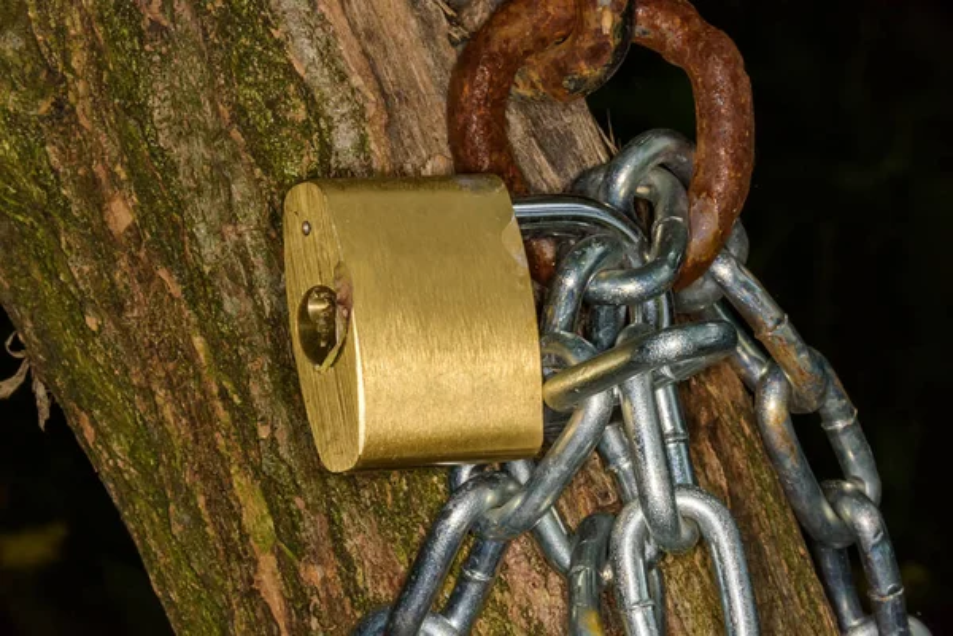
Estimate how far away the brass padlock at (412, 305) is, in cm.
53.6
